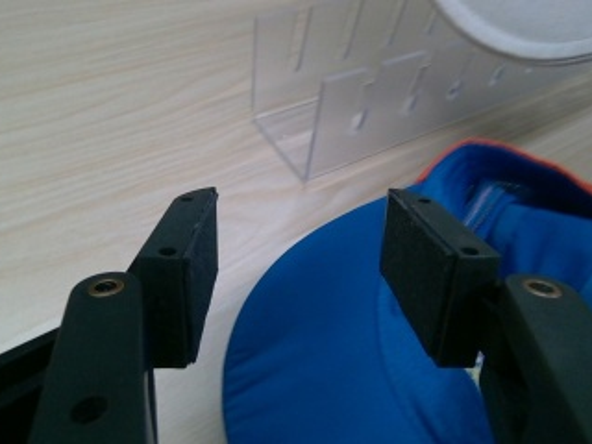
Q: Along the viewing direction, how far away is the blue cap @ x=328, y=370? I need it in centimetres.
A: Approximately 15.7 centimetres
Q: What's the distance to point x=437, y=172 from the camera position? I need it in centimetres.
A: Approximately 18.6 centimetres
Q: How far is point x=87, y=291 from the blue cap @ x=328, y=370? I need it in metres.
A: Approximately 0.110 metres
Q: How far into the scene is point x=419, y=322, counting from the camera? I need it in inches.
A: Approximately 3.6 inches
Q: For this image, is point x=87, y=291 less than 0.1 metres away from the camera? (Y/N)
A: Y
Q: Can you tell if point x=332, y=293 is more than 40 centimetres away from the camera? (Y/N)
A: N
